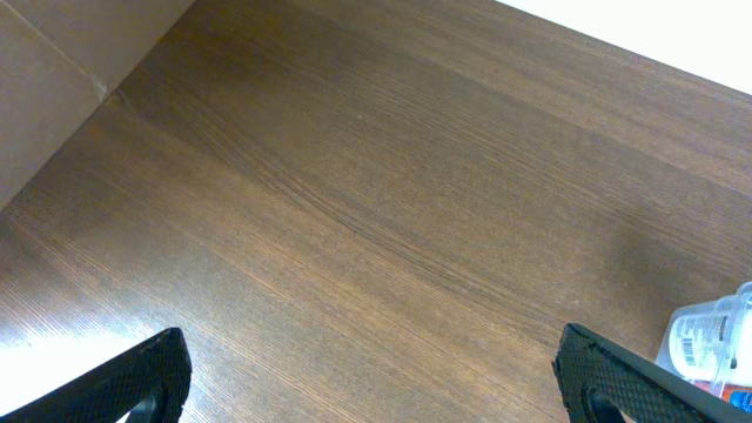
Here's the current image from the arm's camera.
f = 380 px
Prompt: How far should the hand move laterally to line up with the container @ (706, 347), in m? Roughly is fine.
Response: 0.30 meters to the right

Prompt: The container: how far above or below the gripper axis, as the wrist camera sees it, in m? Roughly is fine.
Response: 0.19 meters down

Prompt: Along the gripper's pointing direction, how far is the fingertip plane from the container, in m? Roughly is fine.
Response: 0.19 meters

